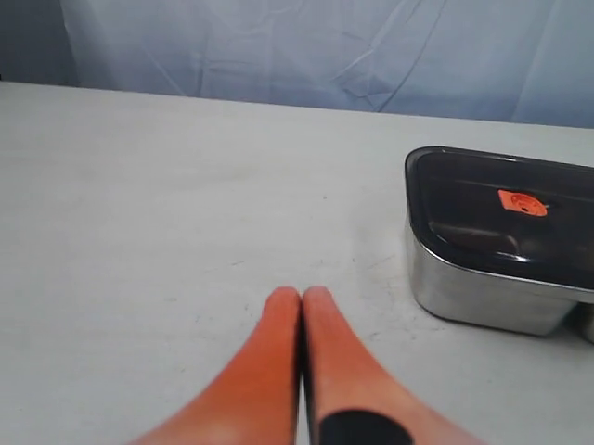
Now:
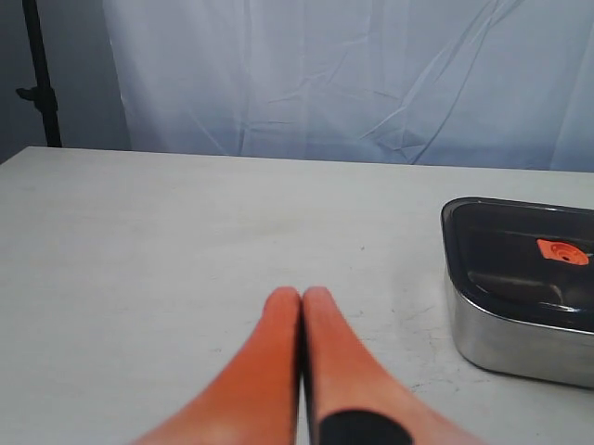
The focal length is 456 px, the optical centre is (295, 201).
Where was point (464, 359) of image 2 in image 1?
[421, 307]
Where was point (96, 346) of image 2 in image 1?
[39, 295]
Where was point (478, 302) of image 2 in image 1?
[437, 252]
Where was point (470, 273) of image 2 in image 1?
[431, 223]
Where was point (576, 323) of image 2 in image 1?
[531, 273]
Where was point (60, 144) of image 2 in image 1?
[1, 76]
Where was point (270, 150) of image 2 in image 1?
[231, 92]
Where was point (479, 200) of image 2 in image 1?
[443, 149]
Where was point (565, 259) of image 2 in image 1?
[524, 210]
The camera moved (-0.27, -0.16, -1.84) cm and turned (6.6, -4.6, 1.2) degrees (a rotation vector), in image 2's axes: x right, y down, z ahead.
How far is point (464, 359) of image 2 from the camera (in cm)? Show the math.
In image 1: (421, 307)
Lens distortion: small
With the camera's turn undone = (421, 307) rotated by (-6.6, 4.6, -1.2) degrees = (470, 365)
Disparity in x = 470 - 464 = 6 px, too small to triangulate
Estimated depth ≈ 36.4 cm
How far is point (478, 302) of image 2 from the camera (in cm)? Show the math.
In image 1: (437, 252)
Lens distortion: small
With the camera's turn undone = (437, 252) rotated by (-6.6, 4.6, -1.2) degrees = (483, 305)
Disparity in x = 483 - 478 = 5 px, too small to triangulate
Estimated depth ≈ 32.2 cm
